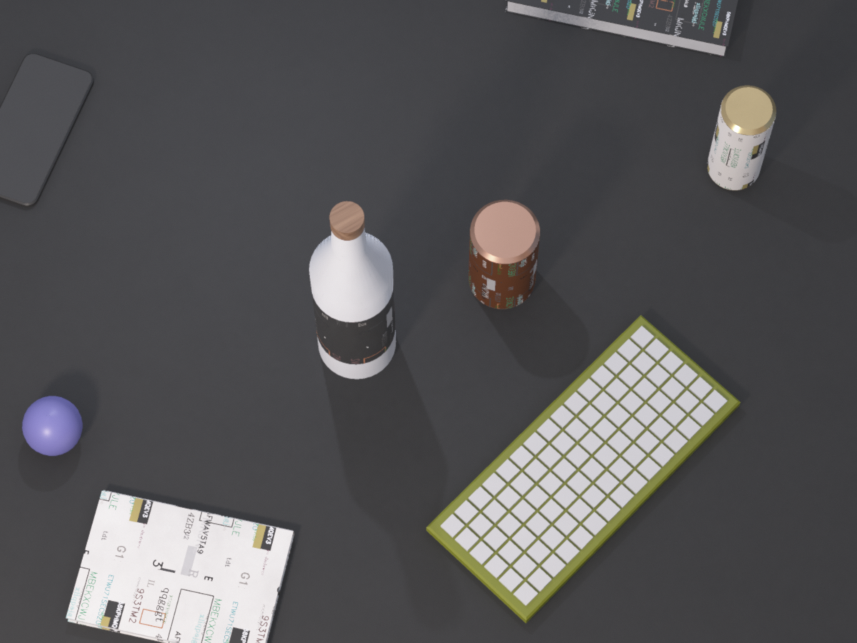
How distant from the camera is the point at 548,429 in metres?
2.353

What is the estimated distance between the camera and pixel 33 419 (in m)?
2.319

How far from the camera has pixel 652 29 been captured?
8.213 feet

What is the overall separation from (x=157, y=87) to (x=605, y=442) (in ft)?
1.938

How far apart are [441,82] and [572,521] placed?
488mm

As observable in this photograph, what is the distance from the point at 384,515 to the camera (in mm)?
2339

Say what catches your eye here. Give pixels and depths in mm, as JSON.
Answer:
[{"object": "can", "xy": [503, 253], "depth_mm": 2306}, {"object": "book", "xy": [178, 574], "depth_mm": 2305}]

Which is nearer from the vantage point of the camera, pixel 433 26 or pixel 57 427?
pixel 57 427

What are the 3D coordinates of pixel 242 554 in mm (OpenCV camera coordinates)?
(-175, 219, 2312)

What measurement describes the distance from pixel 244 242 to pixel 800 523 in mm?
611

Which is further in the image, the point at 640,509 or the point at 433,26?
the point at 433,26

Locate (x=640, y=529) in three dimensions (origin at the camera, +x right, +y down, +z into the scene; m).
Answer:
(0.202, 0.197, 2.334)

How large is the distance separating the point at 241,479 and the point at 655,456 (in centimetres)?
39.7

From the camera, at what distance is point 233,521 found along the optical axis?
232.3 centimetres

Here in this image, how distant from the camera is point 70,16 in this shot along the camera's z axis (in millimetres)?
2538

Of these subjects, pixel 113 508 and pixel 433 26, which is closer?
pixel 113 508

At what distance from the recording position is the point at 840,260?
7.990 ft

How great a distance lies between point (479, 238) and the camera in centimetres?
231.2
